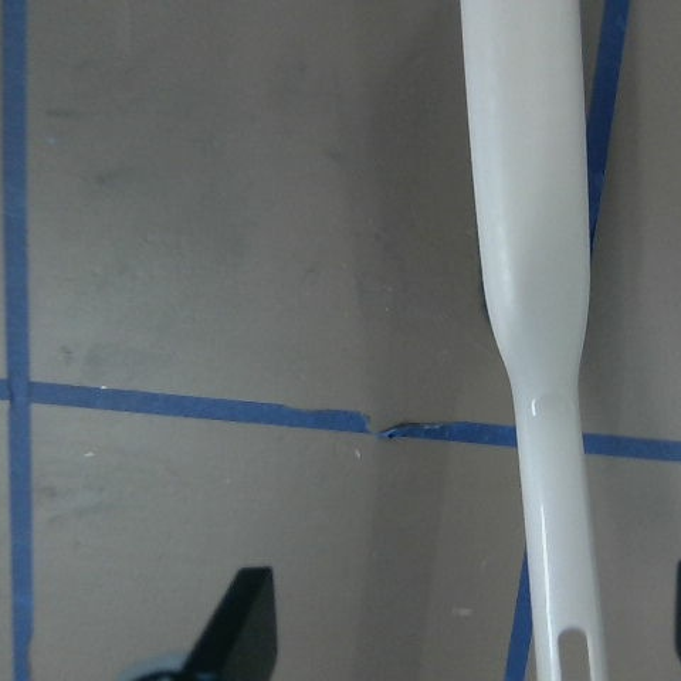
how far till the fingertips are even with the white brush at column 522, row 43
6.6 cm

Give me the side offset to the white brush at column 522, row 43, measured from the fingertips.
right 2.0 cm

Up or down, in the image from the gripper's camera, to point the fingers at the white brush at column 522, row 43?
up

